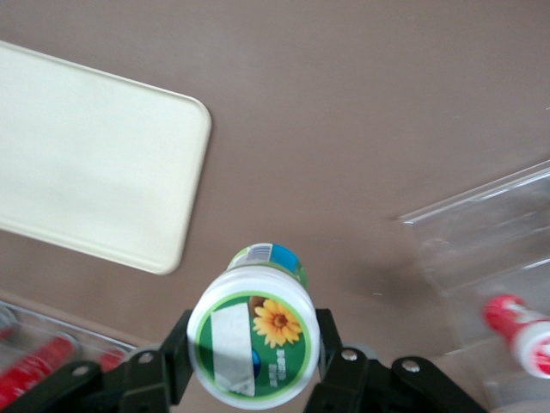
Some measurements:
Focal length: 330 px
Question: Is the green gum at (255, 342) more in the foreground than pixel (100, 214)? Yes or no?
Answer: yes

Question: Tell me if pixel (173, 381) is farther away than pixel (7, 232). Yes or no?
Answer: no

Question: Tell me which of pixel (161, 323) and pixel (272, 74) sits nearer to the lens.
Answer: pixel (272, 74)

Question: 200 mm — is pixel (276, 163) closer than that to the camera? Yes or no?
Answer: no

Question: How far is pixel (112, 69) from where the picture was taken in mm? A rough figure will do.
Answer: 463 mm

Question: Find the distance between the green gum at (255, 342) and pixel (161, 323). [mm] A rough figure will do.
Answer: 464 mm

